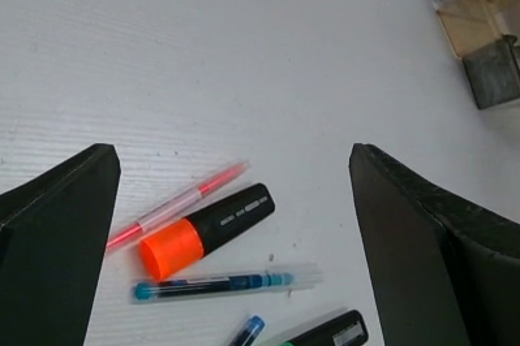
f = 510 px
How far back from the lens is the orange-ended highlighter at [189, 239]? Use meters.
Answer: 0.296 meters
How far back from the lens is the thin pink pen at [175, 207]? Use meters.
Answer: 0.313 meters
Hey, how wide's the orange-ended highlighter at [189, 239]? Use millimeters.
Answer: 24 millimeters
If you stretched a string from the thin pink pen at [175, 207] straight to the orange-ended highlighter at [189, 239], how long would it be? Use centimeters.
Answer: 2.5 centimeters
